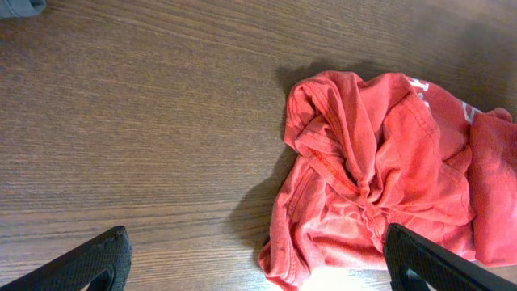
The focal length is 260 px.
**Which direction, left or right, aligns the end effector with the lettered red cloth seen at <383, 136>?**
The answer is right.

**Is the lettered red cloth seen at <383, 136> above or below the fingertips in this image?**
In the image, the lettered red cloth seen at <383, 136> is above the fingertips.

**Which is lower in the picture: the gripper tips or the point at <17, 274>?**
In the picture, the point at <17, 274> appears lower than the gripper tips.

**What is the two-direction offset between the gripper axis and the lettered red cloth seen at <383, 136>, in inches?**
Go 5.0 inches to the right and 1.4 inches down.

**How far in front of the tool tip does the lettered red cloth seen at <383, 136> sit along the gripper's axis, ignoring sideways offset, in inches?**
Estimated 6.7 inches.

